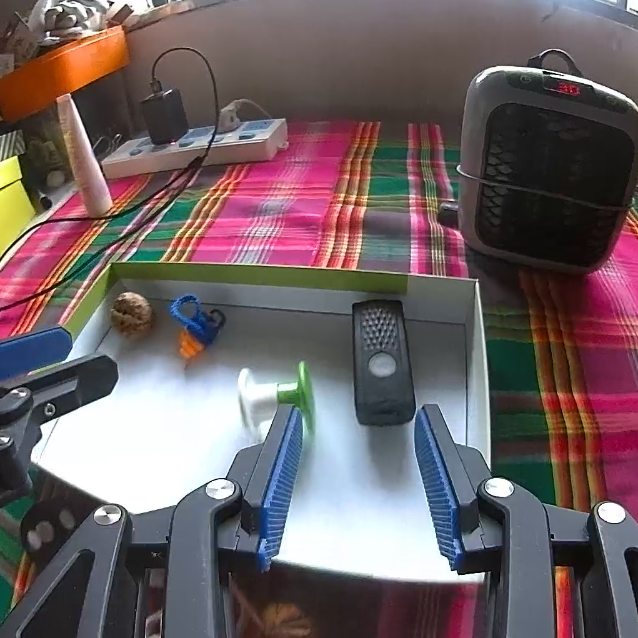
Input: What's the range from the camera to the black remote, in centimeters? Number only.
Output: 17.3
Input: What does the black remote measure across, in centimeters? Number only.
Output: 2.6
